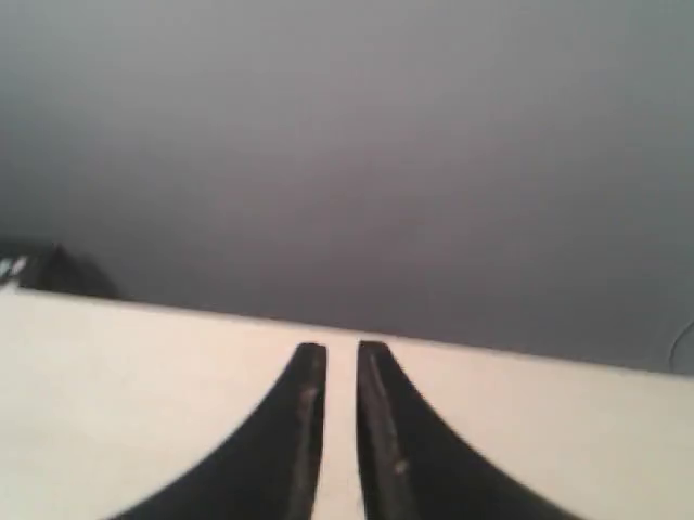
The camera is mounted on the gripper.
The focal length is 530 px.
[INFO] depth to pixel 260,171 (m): 0.793
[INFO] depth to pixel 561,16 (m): 0.597
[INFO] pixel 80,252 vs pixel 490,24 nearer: pixel 490,24
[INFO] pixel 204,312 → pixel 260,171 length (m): 0.369
